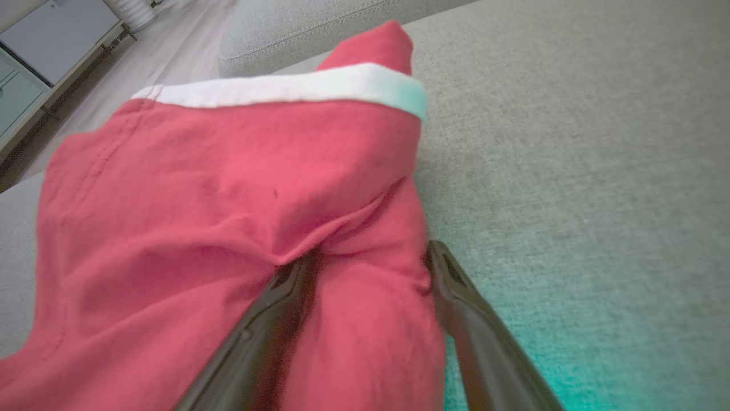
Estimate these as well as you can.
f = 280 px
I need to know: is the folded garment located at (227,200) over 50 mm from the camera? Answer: Yes.
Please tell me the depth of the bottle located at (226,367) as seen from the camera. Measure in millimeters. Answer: I don't see any bottle in this image.
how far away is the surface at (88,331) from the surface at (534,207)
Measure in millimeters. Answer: 153 mm.
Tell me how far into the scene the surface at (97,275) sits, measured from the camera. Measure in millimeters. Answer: 84 mm.
